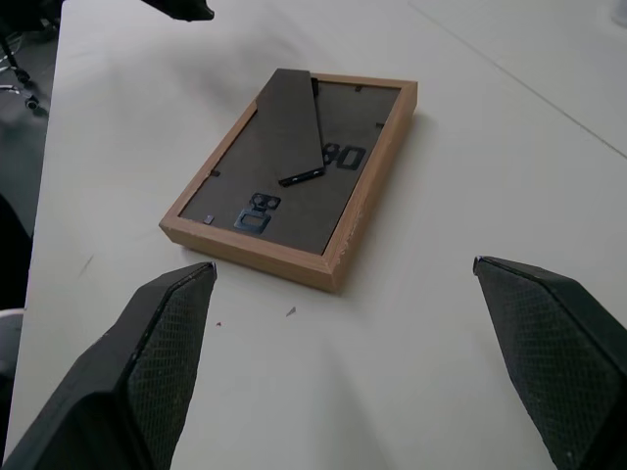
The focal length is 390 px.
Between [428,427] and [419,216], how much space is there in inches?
4.24

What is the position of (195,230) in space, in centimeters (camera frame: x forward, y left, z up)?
(21.1, 6.2, 0.2)

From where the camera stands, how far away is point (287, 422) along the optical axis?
6.28 inches

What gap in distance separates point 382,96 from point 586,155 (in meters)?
0.12

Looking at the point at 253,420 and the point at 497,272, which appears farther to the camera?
the point at 253,420

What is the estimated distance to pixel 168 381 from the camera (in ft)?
0.23

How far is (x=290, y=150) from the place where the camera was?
9.09 inches

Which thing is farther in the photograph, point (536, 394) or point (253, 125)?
point (253, 125)

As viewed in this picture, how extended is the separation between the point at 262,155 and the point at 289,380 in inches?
5.22

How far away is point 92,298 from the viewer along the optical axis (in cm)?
22.8

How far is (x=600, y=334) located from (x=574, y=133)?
0.21m

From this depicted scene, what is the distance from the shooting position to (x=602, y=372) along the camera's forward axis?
0.193 ft

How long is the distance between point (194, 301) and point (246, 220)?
12.4 centimetres

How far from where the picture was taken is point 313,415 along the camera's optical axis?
159mm

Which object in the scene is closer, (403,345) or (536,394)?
(536,394)

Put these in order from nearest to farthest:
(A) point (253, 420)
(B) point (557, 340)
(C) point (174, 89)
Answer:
(B) point (557, 340) → (A) point (253, 420) → (C) point (174, 89)

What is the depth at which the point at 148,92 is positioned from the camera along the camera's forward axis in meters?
0.37

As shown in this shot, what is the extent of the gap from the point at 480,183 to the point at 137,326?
0.20 meters

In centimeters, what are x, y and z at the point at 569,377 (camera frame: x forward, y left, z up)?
(6.6, -4.5, -2.5)

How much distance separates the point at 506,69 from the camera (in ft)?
0.91

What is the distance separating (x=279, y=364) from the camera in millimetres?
176

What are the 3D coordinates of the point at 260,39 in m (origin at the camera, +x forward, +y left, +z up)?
(0.382, 0.049, 0.194)

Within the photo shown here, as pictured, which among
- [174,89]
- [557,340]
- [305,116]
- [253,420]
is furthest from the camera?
[174,89]
